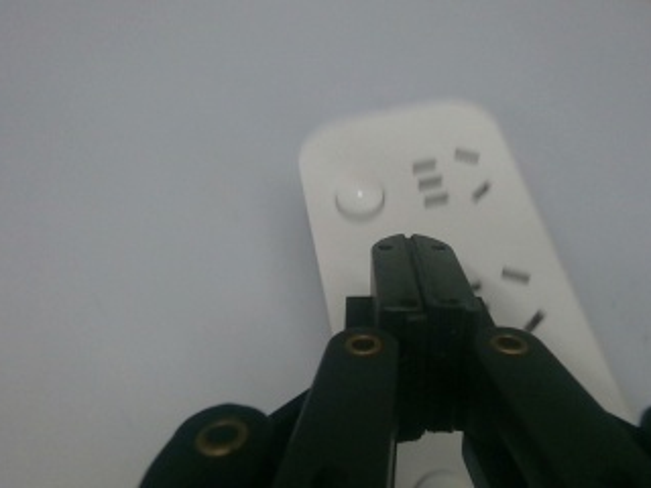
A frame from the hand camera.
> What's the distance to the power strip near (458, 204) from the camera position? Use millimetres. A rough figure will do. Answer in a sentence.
The estimated depth of the power strip near (458, 204) from the camera is 129 mm.
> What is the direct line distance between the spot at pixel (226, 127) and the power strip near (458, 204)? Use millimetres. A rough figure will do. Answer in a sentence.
The 3D distance between the spot at pixel (226, 127) and the power strip near (458, 204) comes to 108 mm.
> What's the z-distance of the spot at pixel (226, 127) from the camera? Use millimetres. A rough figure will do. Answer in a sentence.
The distance between the camera and the spot at pixel (226, 127) comes out to 190 mm.
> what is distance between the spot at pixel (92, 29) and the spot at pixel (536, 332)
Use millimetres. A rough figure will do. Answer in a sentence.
The straight-line distance between the spot at pixel (92, 29) and the spot at pixel (536, 332) is 239 mm.
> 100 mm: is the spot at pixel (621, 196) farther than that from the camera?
yep
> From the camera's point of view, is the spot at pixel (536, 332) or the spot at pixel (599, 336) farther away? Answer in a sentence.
Seen from the camera, of the spot at pixel (599, 336) and the spot at pixel (536, 332) the further one is the spot at pixel (599, 336).
